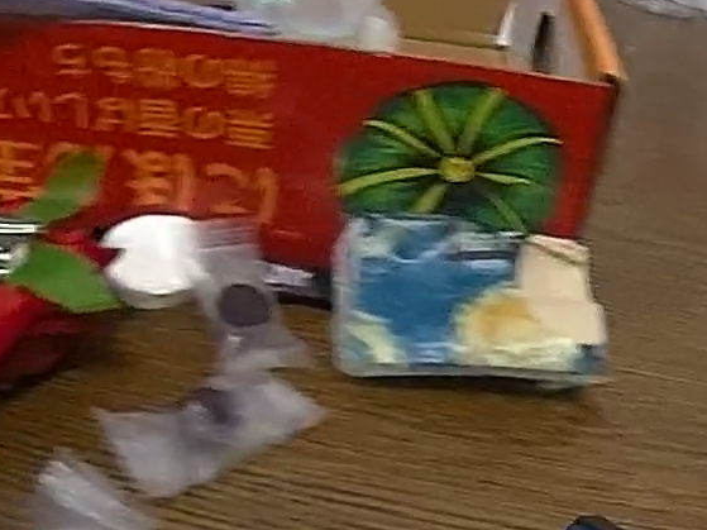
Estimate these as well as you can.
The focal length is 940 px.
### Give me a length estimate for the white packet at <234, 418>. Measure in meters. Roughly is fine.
~0.05 meters.

